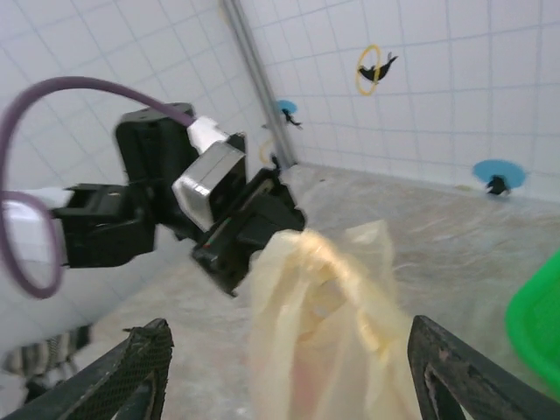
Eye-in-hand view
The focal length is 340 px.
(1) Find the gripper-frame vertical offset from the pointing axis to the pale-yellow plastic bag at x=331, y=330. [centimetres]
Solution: It's 12.1 cm down.
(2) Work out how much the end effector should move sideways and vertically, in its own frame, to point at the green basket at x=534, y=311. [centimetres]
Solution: Move 25.9 cm right and 17.8 cm down.
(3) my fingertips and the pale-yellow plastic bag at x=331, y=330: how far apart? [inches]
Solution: I estimate 6.9 in.
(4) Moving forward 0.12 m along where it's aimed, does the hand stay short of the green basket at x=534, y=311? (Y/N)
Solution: Y
